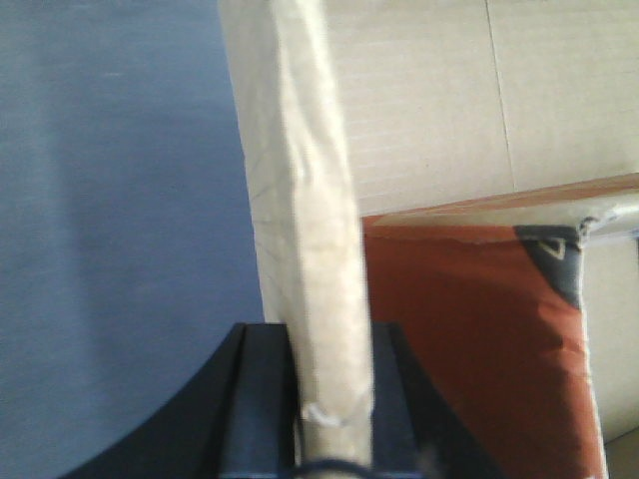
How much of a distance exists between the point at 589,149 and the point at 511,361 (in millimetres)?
211

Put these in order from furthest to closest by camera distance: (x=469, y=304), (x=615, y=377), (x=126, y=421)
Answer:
(x=126, y=421), (x=615, y=377), (x=469, y=304)

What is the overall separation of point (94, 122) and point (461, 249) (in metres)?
0.454

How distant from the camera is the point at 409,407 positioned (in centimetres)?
8.1

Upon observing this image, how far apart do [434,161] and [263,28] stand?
0.203 m

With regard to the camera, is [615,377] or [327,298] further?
[615,377]

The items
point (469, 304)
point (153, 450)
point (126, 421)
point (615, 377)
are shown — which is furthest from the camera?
point (126, 421)

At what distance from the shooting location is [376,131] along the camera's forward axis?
0.887 feet

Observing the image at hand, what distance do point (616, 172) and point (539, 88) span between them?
70 millimetres

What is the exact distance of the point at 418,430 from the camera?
76 millimetres

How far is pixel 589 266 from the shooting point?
277 mm

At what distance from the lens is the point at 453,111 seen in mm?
279

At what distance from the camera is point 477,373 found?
0.162 metres

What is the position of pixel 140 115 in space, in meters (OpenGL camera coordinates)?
(-0.175, 0.108, -0.520)

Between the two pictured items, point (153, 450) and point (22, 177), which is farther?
point (22, 177)

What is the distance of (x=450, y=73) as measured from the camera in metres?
0.281

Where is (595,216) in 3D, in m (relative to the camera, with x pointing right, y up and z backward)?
(0.064, 0.001, -0.111)

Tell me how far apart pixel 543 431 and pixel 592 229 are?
60 millimetres

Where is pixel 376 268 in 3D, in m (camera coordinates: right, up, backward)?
(0.029, -0.022, -0.210)

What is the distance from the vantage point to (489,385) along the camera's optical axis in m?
0.156

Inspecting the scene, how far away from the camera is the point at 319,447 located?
77 millimetres

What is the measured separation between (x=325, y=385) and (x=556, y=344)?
71 millimetres

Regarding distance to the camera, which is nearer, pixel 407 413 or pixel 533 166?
pixel 407 413
